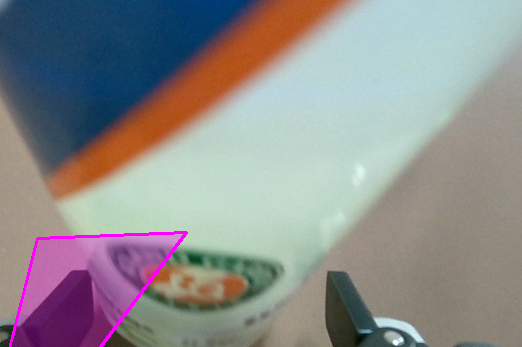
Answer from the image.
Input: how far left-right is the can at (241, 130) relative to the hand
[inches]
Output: Right by 0.5 in
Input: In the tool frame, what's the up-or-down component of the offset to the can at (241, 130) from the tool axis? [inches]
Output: Up by 2.8 in
